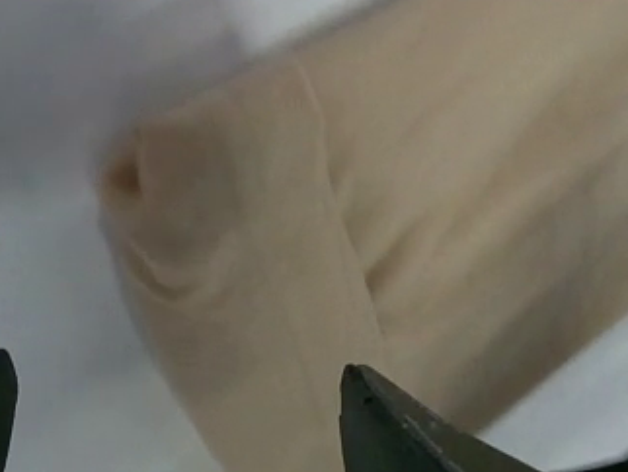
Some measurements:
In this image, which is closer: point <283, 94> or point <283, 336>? point <283, 94>
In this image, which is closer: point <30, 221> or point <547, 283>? point <30, 221>
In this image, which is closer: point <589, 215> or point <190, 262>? point <190, 262>
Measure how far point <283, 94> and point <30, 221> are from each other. 7 centimeters
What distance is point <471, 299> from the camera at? 30 centimeters
